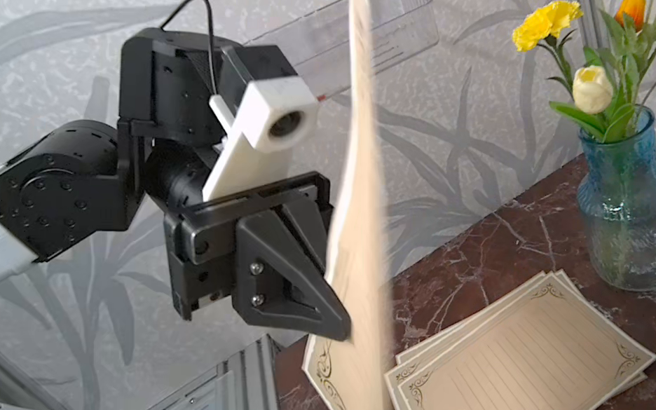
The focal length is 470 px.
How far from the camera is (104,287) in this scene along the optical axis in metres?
0.769

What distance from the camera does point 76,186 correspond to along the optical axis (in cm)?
32.5

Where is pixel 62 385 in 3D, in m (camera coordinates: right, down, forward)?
(-0.371, 0.243, 0.811)

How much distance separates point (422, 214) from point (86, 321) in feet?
1.709

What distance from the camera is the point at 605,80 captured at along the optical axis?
0.369 metres

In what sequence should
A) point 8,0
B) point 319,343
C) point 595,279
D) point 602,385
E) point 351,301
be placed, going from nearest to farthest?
point 351,301
point 319,343
point 602,385
point 595,279
point 8,0

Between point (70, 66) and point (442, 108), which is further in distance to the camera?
point (442, 108)

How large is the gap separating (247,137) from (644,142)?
1.391ft

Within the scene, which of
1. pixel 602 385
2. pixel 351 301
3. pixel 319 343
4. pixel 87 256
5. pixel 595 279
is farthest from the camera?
pixel 87 256

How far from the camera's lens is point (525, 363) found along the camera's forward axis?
1.759 ft

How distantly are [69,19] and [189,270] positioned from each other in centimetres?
47.8

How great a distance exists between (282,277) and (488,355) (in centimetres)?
38.5

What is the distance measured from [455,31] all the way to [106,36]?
0.474 meters

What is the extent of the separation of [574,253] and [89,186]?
57.5cm

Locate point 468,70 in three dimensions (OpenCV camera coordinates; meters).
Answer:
(0.234, -0.208, 0.744)

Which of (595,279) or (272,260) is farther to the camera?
(595,279)

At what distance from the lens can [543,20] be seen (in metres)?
0.446

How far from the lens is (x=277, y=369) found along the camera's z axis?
765 mm

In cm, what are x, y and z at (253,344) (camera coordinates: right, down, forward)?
(-11.1, 21.3, 83.9)

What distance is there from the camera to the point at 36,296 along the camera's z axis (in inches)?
29.77

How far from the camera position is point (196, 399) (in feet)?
2.644

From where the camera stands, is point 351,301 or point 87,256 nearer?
point 351,301

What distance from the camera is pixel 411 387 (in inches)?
23.72
